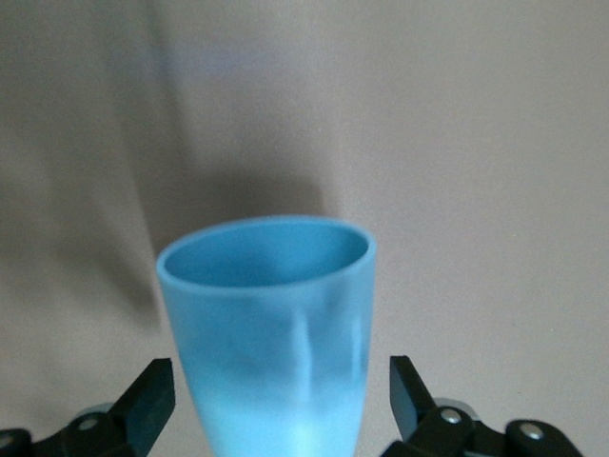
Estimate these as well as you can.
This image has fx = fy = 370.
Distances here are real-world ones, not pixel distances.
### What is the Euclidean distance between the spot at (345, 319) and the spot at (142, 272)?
Roughly 9.6 cm

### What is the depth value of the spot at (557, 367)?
Roughly 24.5 cm

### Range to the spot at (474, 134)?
Roughly 18.7 cm

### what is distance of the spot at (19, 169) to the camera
Roughly 14.9 cm

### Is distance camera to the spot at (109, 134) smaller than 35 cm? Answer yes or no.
Yes

